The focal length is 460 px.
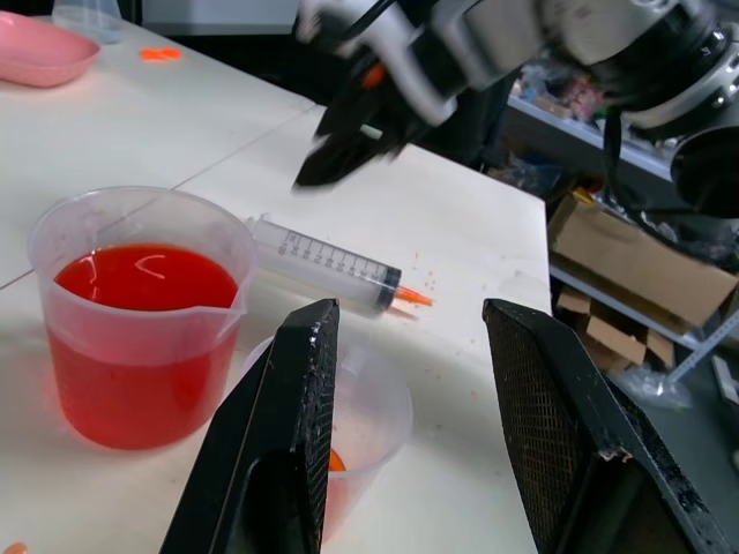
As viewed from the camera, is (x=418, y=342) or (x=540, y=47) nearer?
(x=540, y=47)

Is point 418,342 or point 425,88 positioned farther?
point 418,342

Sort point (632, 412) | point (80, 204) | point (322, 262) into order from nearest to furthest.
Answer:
point (632, 412)
point (80, 204)
point (322, 262)

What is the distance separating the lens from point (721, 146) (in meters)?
0.24

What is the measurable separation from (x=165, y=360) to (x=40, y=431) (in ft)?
0.30

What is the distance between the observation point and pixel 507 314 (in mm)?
88

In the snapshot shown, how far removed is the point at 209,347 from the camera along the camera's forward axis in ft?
0.68

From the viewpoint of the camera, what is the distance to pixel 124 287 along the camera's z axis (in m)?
0.23

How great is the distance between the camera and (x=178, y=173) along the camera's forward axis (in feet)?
1.47

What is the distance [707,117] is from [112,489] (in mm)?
361

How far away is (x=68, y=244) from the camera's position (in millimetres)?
210

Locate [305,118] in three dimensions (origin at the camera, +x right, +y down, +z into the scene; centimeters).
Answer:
(-9.2, -23.9, 67.7)

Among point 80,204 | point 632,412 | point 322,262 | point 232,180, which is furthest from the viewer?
point 232,180

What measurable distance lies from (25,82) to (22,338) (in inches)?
14.17

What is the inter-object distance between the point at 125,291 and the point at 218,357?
5.9 centimetres

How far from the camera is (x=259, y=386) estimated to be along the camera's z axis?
0.07 meters

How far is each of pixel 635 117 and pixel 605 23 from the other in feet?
0.21

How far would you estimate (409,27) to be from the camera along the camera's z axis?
0.25 metres

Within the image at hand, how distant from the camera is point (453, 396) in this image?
0.33 meters

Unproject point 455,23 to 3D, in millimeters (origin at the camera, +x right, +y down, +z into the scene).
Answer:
(46, -133, 235)

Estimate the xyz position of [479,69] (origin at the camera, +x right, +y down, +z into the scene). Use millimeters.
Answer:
(62, -116, 250)

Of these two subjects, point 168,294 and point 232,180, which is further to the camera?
point 232,180

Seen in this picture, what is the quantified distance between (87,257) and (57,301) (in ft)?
0.15
